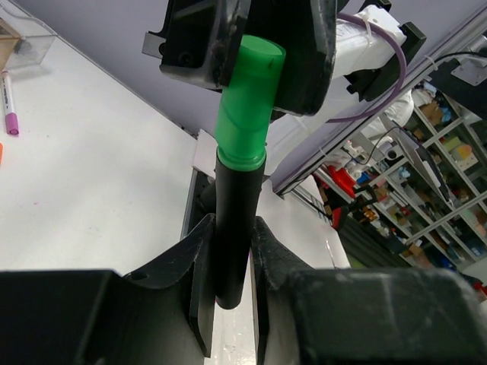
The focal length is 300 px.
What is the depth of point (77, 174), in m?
0.415
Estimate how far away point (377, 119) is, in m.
0.833
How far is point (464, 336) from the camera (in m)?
0.032
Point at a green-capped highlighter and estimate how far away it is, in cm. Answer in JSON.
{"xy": [247, 99], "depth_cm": 7.6}
